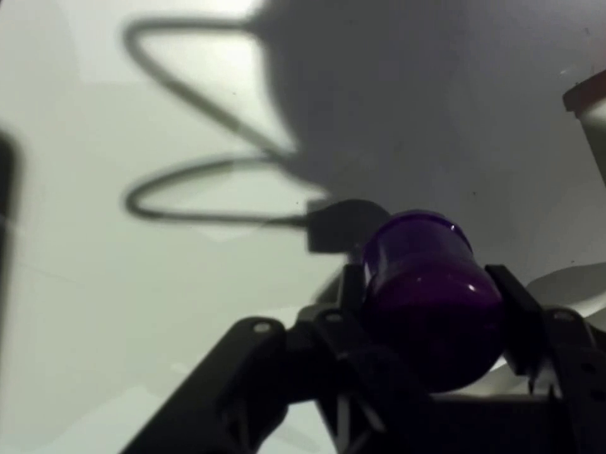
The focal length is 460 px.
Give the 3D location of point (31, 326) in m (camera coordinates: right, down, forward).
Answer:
(-0.147, 0.055, 0.265)

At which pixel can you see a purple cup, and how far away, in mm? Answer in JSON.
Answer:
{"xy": [427, 284], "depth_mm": 133}

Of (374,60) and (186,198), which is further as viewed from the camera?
(186,198)

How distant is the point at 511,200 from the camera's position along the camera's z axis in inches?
8.68

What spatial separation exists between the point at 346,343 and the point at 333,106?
12.9 cm

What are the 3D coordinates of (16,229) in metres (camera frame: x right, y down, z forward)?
(-0.142, 0.001, 0.244)

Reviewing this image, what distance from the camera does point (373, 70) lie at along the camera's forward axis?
202mm

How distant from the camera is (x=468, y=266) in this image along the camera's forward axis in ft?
0.445

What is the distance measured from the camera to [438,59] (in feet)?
0.651

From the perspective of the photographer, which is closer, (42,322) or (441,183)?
(441,183)

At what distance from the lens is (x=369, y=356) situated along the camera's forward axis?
3.89 inches

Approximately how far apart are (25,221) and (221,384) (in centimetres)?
19.1

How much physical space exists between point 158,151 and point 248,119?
0.149ft

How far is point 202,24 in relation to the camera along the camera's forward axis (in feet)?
0.659

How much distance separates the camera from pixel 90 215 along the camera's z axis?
23.8 cm

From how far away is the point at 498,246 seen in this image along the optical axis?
23.0cm

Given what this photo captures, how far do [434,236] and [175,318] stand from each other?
159mm
